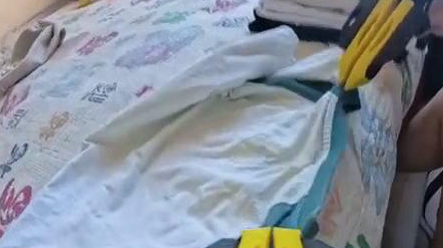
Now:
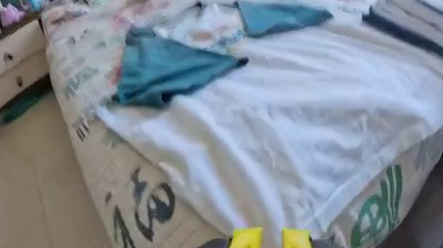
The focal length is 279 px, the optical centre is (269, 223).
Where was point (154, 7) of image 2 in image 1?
[18, 98]
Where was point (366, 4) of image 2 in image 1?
[249, 8]
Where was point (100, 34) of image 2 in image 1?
out of view
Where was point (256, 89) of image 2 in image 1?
[143, 204]
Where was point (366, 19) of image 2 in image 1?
[254, 27]
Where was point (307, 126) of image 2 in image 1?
out of view
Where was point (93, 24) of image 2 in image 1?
out of view
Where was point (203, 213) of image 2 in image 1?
out of view
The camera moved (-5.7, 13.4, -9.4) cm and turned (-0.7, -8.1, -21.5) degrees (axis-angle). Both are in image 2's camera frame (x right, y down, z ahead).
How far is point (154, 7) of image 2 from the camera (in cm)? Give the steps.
Same point in image 1: (18, 98)
Lens distortion: too large to triangulate
Estimated depth: about 66.5 cm
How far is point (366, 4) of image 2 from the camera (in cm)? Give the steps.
Same point in image 1: (249, 8)
Lens distortion: too large to triangulate
Estimated depth: about 64.5 cm
